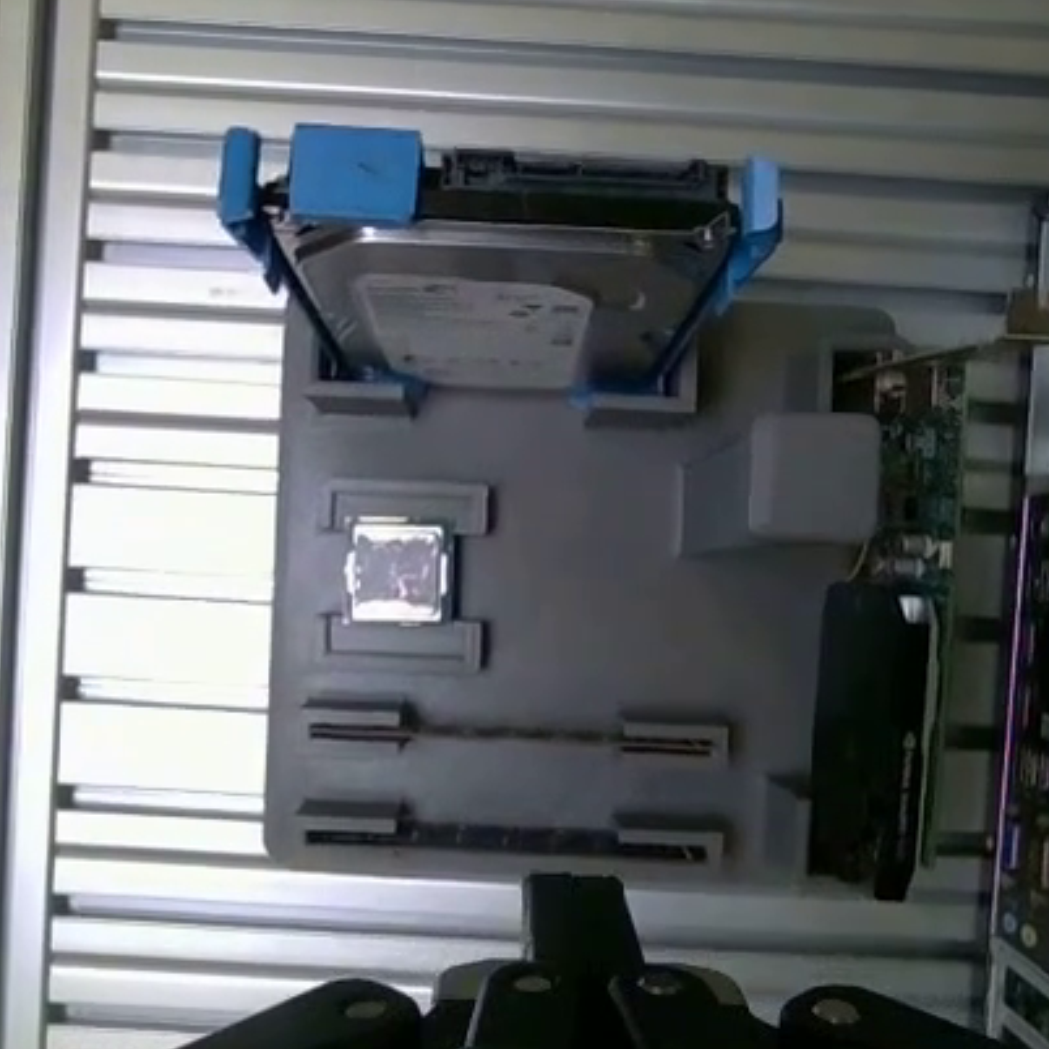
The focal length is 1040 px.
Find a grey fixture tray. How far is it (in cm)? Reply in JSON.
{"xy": [551, 606], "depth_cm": 36.4}
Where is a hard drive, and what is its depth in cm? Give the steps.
Location: (486, 296)
Opposite edges: (246, 247), (741, 287)
Span in pixels = √((741 - 246)² + (287 - 247)²) = 497 px
Actual span ≈ 11.4 cm
Distance = focal length · actual span / span in pixels = 1040 · 11.4 / 497 = 23.9 cm
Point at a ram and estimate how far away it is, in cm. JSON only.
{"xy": [512, 836], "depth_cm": 36.5}
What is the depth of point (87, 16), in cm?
36.7
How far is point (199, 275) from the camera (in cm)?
37.0
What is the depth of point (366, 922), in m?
0.375
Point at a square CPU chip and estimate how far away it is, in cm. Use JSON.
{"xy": [397, 572], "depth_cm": 35.3}
